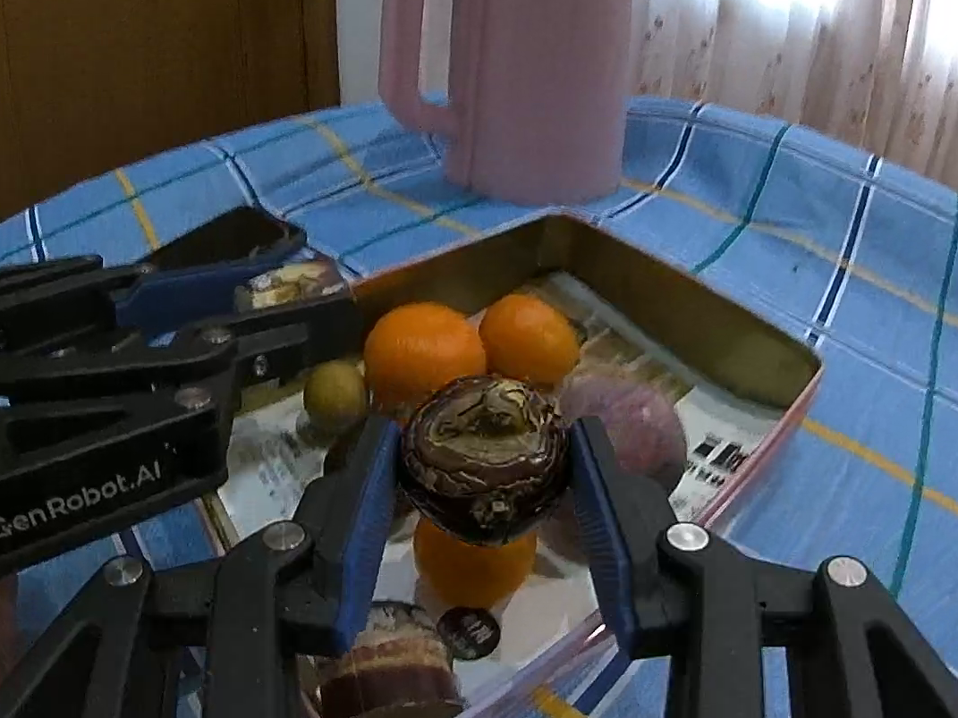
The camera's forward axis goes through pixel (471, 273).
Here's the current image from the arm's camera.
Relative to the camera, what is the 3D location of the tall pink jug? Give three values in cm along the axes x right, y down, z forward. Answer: 4.0, -15.3, 33.0
